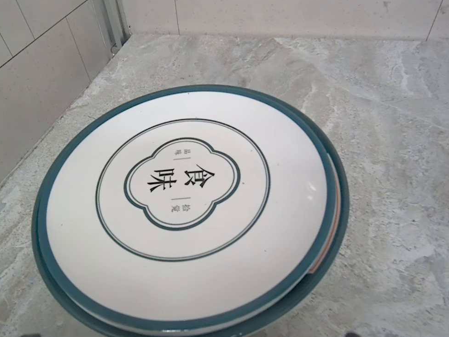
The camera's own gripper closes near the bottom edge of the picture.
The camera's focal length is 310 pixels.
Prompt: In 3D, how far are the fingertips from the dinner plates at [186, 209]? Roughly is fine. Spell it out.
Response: four inches

